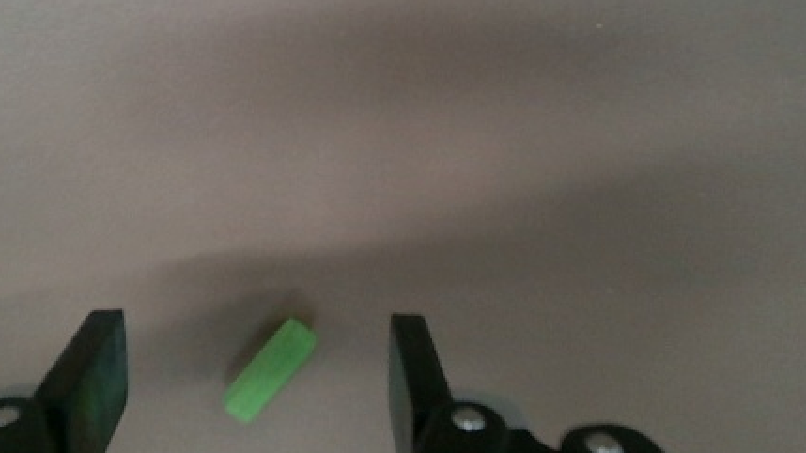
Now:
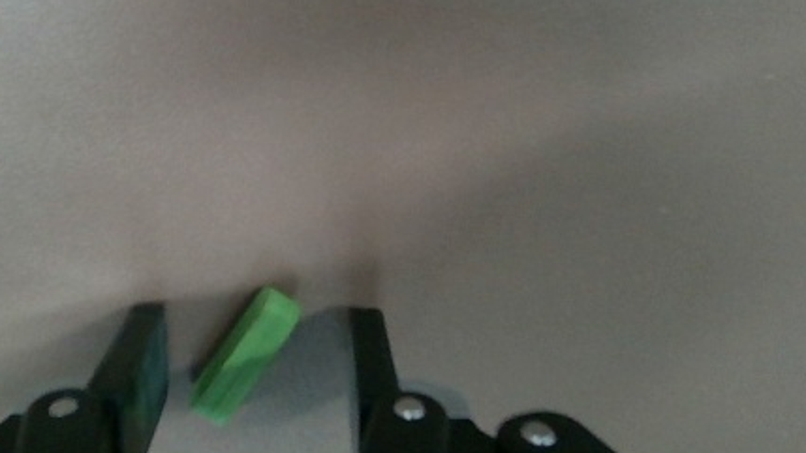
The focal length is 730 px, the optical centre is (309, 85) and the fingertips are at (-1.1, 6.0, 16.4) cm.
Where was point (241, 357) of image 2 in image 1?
[270, 363]
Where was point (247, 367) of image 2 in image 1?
[275, 372]
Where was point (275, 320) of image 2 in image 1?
[298, 332]
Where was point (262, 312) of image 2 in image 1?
[284, 325]
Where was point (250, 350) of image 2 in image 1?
[278, 357]
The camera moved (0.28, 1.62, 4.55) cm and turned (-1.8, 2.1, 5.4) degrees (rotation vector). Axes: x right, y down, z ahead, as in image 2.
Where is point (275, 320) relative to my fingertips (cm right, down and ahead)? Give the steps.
In image 1: (298, 332)
Lens distortion: too large to triangulate
Depth ≈ 15.2 cm
Right of the camera = (x - centre x) * depth / focal length = (275 - 309) * 15.2 / 730 = -0.7 cm
Down from the camera = (y - centre y) * depth / focal length = (320 - 85) * 15.2 / 730 = 4.9 cm
From the fingertips = (right, down, depth) - fingertips = (-0.7, 4.9, 15.2) - (-1.1, 6.0, 16.4) = (0.4, -1.1, -1.2) cm
Is that point where the fingertips would close? maybe
